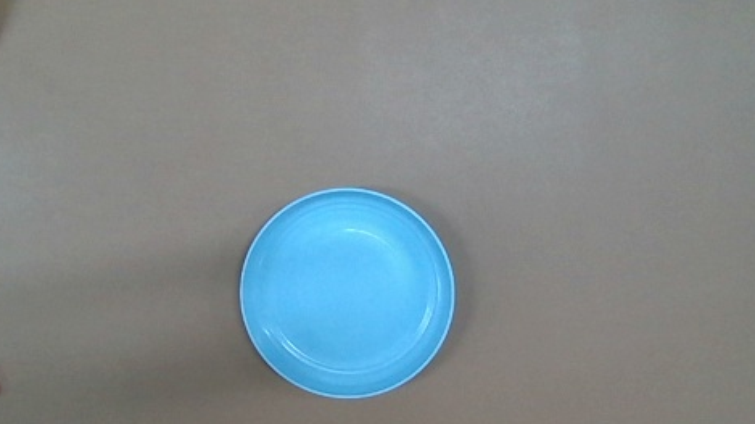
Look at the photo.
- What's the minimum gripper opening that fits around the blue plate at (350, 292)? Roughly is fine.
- 20 centimetres
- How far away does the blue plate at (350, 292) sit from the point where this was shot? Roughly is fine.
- 59 centimetres
